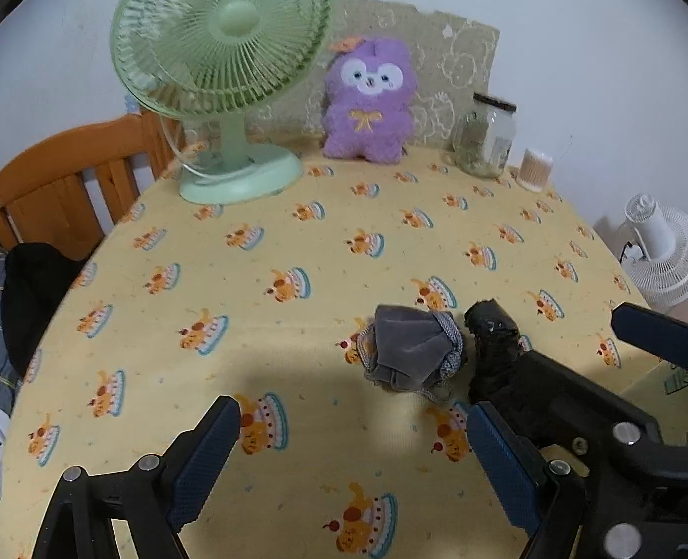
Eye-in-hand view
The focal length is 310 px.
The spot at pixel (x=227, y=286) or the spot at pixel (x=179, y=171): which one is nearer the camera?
the spot at pixel (x=227, y=286)
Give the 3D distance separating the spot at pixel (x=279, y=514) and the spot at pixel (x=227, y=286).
17.3 centimetres
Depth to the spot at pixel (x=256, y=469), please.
13.6 centimetres
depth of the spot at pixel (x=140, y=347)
18.6 centimetres
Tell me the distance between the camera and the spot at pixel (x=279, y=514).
11.9 centimetres
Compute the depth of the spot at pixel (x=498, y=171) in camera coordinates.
44.4 centimetres
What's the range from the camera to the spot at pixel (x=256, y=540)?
10.6 centimetres
